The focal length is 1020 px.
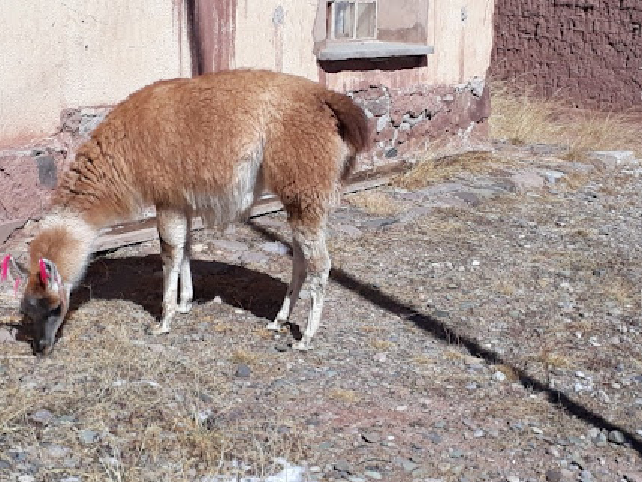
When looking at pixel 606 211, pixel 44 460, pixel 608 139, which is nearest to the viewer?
pixel 44 460

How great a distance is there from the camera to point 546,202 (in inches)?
365

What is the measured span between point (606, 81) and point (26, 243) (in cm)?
944

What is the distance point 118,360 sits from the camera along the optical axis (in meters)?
5.06

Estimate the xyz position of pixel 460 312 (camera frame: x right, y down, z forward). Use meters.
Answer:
(0.85, 0.43, 6.21)

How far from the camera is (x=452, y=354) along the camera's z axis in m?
5.50

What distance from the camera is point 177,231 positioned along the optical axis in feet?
18.4

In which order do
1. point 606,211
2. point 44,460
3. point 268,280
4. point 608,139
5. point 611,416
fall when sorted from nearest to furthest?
point 44,460 < point 611,416 < point 268,280 < point 606,211 < point 608,139

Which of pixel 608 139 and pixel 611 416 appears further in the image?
pixel 608 139

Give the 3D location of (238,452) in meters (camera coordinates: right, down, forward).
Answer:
(-0.34, 0.87, 4.20)

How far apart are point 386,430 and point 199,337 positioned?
1.46 metres

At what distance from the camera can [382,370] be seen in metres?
5.23

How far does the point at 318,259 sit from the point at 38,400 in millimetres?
1633

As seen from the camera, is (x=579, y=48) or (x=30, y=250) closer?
(x=30, y=250)

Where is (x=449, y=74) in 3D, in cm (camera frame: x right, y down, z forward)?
(136, -176, 1076)

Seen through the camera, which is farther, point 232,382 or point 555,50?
point 555,50

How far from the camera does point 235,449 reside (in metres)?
4.22

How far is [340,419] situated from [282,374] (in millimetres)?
595

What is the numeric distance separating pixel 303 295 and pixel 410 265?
0.98 meters

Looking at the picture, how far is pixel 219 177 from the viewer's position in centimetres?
538

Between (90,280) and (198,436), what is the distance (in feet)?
8.12

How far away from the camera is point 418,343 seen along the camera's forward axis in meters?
5.67

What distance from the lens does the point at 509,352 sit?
5.59 m
